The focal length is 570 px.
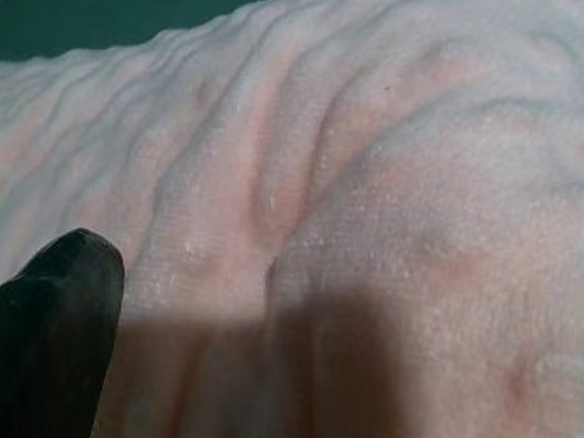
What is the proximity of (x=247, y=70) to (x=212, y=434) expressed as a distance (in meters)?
0.07

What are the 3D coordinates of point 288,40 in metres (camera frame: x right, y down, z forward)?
(-0.001, -0.039, 0.125)

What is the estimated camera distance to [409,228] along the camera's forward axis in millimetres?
73

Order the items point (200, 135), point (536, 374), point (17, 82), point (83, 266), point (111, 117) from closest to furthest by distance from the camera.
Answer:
1. point (536, 374)
2. point (83, 266)
3. point (200, 135)
4. point (111, 117)
5. point (17, 82)

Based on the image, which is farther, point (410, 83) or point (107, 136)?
point (107, 136)

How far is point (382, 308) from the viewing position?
71 mm

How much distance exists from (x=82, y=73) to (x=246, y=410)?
0.14 metres

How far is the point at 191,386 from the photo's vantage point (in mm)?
97

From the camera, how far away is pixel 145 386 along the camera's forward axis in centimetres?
9.9

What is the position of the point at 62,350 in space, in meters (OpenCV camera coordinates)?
(-0.031, 0.018, 0.076)

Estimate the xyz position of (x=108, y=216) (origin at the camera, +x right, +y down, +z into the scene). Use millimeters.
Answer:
(-41, 0, 127)

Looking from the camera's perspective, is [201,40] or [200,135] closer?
[200,135]

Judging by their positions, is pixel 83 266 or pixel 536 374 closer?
pixel 536 374

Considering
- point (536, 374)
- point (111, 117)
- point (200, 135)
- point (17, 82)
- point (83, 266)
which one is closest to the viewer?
point (536, 374)

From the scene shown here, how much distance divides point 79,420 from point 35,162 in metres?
0.10

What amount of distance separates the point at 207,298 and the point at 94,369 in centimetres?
2.3

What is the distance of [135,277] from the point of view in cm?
11.0

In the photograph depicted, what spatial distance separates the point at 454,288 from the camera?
6.8cm

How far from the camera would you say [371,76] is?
0.10m

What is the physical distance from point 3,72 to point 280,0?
5.53 inches

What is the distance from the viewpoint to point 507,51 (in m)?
0.10

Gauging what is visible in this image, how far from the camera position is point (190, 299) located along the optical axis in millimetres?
104
